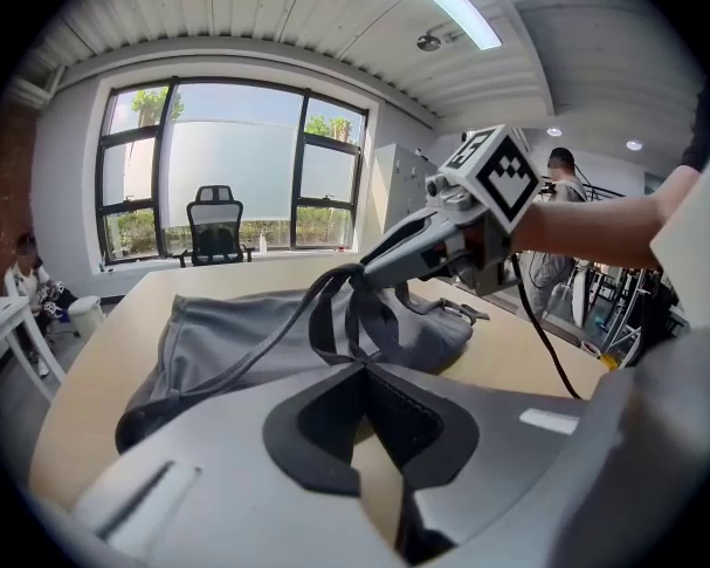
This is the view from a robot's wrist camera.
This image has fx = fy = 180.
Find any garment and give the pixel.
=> (246, 327)
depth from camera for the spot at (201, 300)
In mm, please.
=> ~261 mm
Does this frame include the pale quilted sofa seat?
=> no
